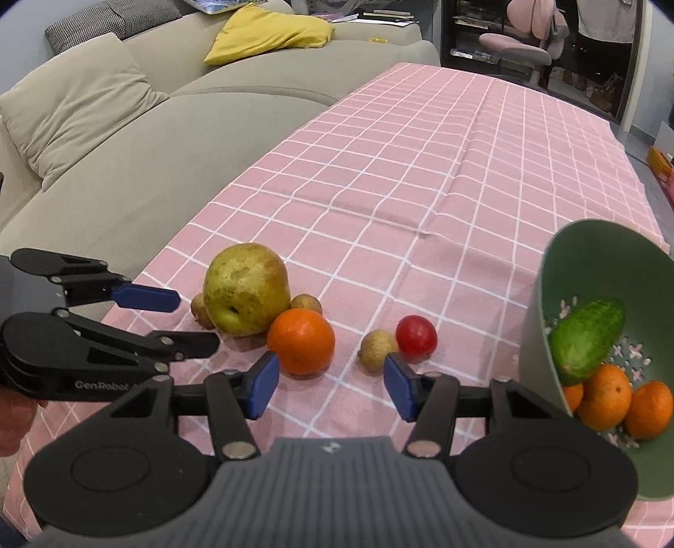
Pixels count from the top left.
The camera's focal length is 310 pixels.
If you measured from the camera, would the surface at (386, 76) or the surface at (312, 20) be closer?
Answer: The surface at (386, 76).
If you measured from the camera, would the surface at (384, 207) or the surface at (126, 376) be closer?
Answer: The surface at (126, 376).
If you measured from the camera, would the surface at (228, 401) or the surface at (306, 178) be closer?
Answer: The surface at (228, 401).
From where this photo was taken, how far away is the surface at (498, 189)? (Unit: inches)
Answer: ~13 inches.
